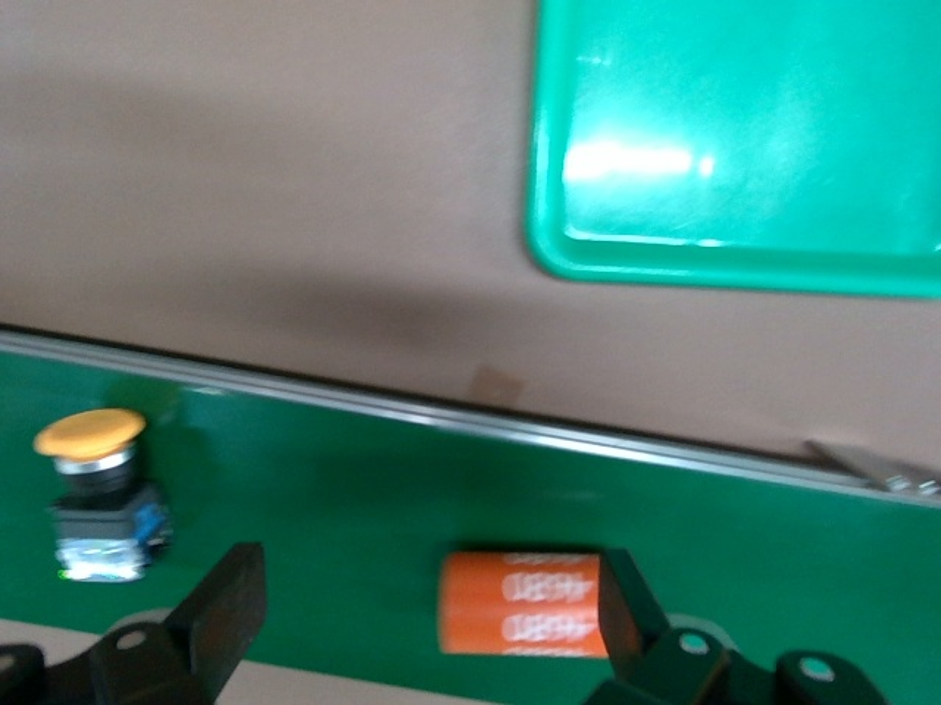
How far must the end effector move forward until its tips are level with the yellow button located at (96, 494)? 9.9 cm
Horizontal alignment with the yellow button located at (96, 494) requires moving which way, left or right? Left
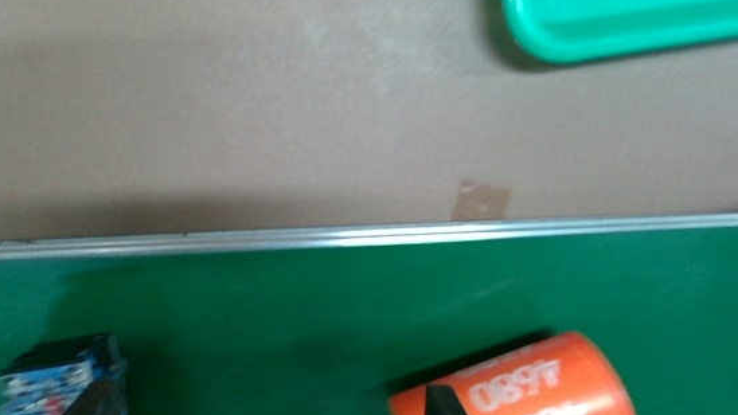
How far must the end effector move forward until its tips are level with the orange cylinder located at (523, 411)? 2.8 cm
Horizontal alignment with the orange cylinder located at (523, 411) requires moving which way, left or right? Right
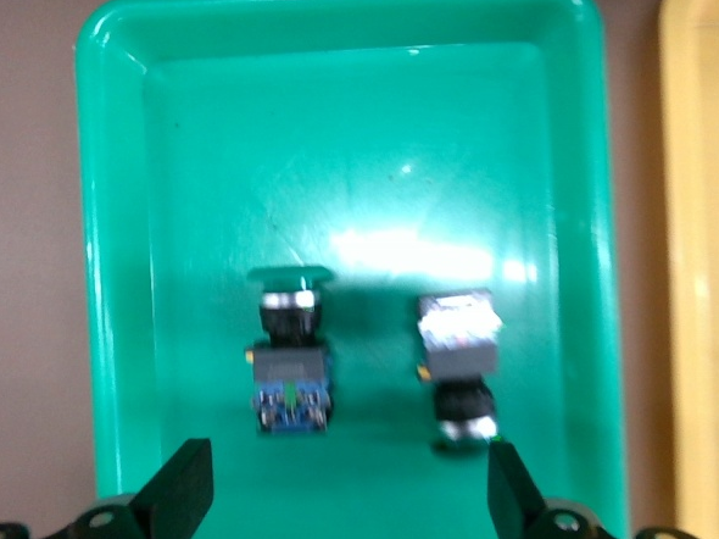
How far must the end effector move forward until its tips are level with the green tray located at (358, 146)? 9.8 cm
